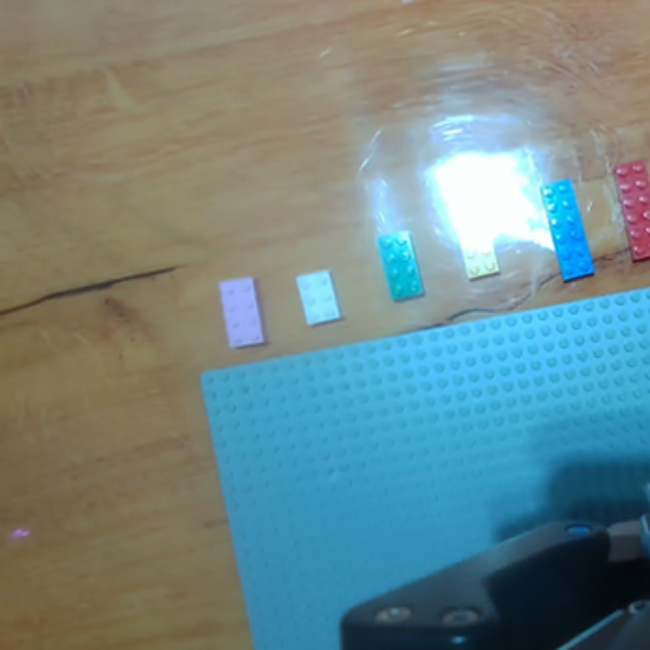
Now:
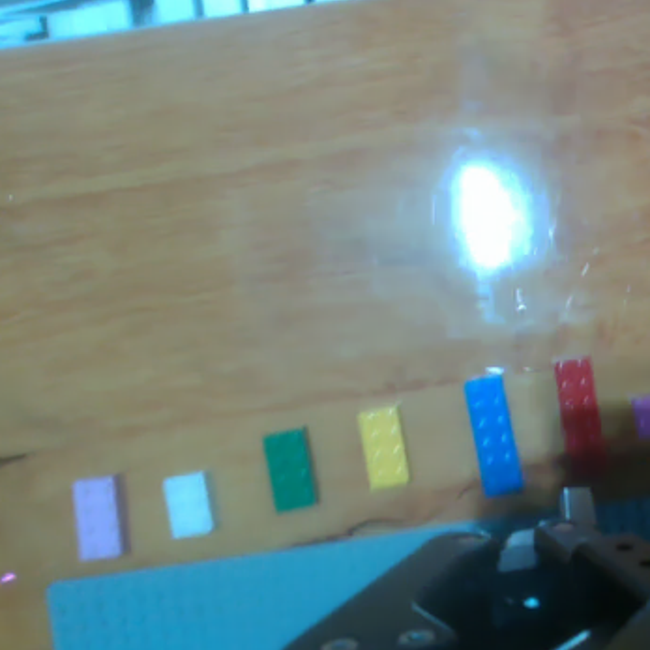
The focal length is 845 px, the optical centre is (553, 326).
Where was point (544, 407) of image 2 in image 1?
[607, 206]
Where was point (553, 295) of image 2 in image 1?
[608, 111]
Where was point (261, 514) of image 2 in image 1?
[378, 304]
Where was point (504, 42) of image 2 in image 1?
out of view
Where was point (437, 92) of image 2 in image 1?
out of view
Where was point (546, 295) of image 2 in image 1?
[602, 112]
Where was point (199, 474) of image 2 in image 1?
[324, 273]
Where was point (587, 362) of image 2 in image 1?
[642, 167]
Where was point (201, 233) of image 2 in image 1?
[311, 73]
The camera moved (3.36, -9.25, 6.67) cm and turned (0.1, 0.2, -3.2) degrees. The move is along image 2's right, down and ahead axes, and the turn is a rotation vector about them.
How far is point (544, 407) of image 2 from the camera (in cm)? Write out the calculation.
In image 1: (607, 206)
Lens distortion: small
Without the rotation = (607, 206) rotated by (-0.1, -0.2, 3.2) degrees = (611, 211)
Shift in y = 211 - 407 = -196 px
Pixels from centre = 211 - 326 = -115 px
Depth = (focal length * move down - pixels from centre * move ahead) / shift = (845 * (-9.25) - (-115) * 6.67) / (-196) = (-7816.25 - (-767.05)) / (-196) = -7049.2 / (-196) = 36.0 cm
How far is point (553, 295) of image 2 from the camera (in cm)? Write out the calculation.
In image 1: (608, 111)
Lens distortion: small
Without the rotation = (608, 111) rotated by (-0.1, -0.2, 3.2) degrees = (617, 116)
Shift in y = 116 - 295 = -179 px
Pixels from centre = 116 - 326 = -210 px
Depth = (focal length * move down - pixels from centre * move ahead) / shift = (845 * (-9.25) - (-210) * 6.67) / (-179) = (-7816.25 - (-1400.7)) / (-179) = -6415.55 / (-179) = 35.8 cm
